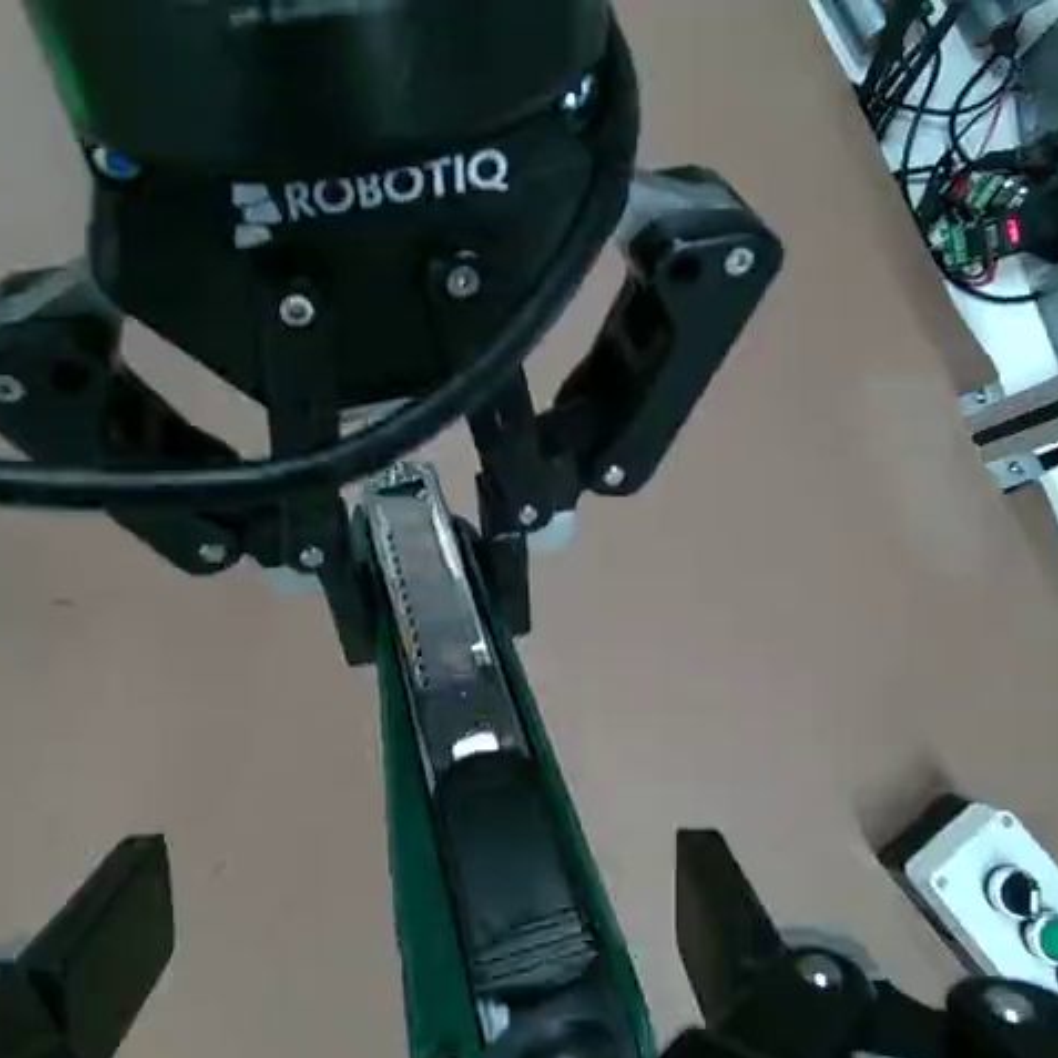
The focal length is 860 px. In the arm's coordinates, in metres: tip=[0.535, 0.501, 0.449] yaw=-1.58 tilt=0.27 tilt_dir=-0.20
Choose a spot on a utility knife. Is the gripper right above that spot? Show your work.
Utility knife: at (471, 821)
Spot straight below the gripper: (430, 837)
Gap right in the picture ≈ 0.006 m
Gap up in the picture ≈ 0.008 m
Picture right, in the arm's axes = (cos(yaw), sin(yaw)) = (cos(-1.58), sin(-1.58)) = (-0.009, -1.000)
Picture up, in the arm's axes = (-sin(yaw), cos(yaw)) = (1.000, -0.009)
Move = gap right × picture right + gap up × picture up = 0.006 × (-0.009, -1.000) + 0.008 × (1.000, -0.009) = (0.008, -0.006) m
Target = tip + move = (0.535, 0.501) + (0.008, -0.006) = (0.543, 0.495) m
Length of the move = √(0.008² + (-0.006)²) = 0.010 m
Lined up (within 0.02 m)? 0.010 < 0.02, so yes
